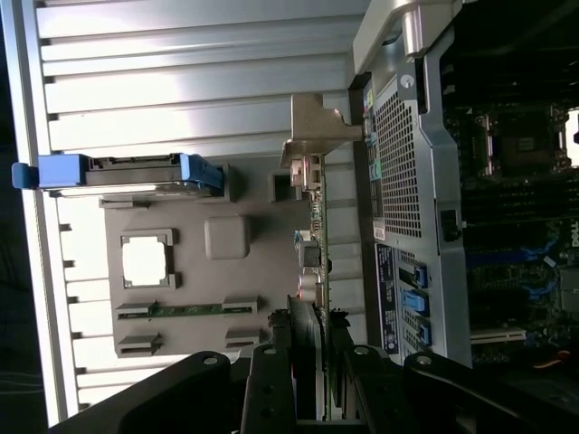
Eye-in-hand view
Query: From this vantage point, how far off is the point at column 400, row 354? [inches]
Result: approximately 14.7 inches
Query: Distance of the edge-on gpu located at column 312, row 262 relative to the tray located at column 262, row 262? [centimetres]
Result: approximately 23.7 centimetres
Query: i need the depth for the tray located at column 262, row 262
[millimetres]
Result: approximately 385 millimetres
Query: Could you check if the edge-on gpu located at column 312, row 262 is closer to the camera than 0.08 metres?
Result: no
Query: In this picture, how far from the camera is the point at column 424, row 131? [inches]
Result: approximately 9.1 inches
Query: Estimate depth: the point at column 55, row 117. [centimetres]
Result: approximately 38.8 centimetres
